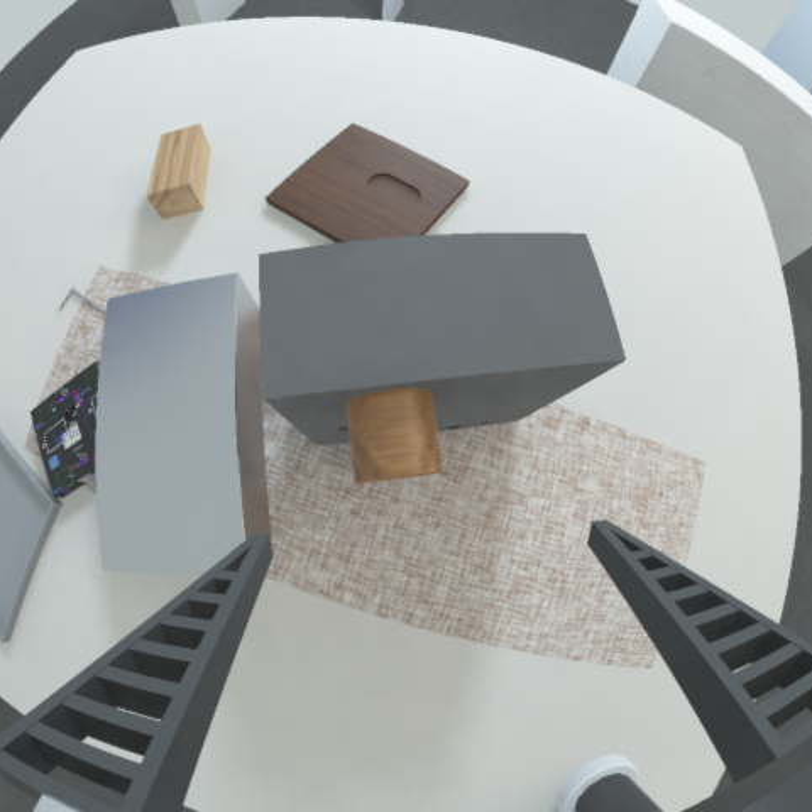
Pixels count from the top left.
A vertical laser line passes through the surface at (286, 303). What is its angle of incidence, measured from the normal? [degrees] 0
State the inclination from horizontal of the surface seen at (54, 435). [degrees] 0
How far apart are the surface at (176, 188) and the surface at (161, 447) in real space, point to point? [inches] 10
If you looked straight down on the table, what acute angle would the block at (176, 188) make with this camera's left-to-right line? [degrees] 82
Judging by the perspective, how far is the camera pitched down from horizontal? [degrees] 77
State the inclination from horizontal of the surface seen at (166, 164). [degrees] 0
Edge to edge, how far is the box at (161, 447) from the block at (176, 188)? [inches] 5
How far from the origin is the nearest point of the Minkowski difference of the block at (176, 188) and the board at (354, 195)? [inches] 3
